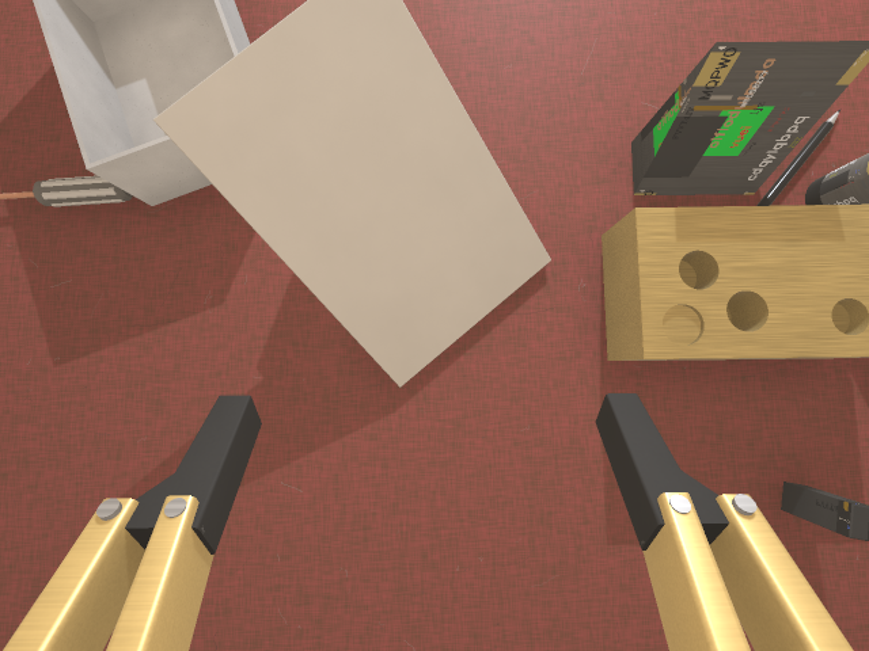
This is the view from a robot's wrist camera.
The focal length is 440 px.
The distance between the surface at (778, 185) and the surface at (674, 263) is 6.2 inches.
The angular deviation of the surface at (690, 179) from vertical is 22°.
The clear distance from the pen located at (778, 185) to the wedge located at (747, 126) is 0.3 inches.
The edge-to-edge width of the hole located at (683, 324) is 1.1 inches.
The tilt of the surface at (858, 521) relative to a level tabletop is 2°.
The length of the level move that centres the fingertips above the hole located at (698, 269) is 7.9 inches.
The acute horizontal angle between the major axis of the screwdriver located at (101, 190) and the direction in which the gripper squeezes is 4°.
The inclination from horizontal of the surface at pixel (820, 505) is 90°.
